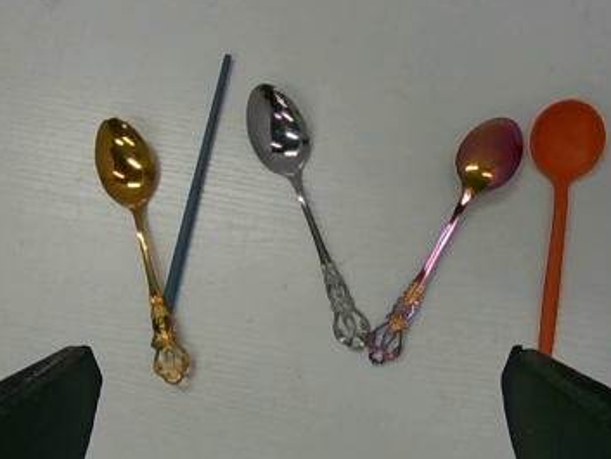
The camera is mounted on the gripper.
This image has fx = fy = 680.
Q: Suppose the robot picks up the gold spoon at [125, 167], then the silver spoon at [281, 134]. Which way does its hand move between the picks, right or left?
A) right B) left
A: A
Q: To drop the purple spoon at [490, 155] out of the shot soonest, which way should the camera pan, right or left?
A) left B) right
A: A
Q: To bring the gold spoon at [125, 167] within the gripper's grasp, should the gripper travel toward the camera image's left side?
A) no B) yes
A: B
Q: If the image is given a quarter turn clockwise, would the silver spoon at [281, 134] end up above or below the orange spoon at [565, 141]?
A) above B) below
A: A
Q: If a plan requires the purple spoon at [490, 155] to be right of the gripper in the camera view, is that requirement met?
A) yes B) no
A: A
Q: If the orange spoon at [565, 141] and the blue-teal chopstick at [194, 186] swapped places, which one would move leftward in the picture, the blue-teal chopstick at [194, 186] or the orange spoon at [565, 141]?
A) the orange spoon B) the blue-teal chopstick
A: A
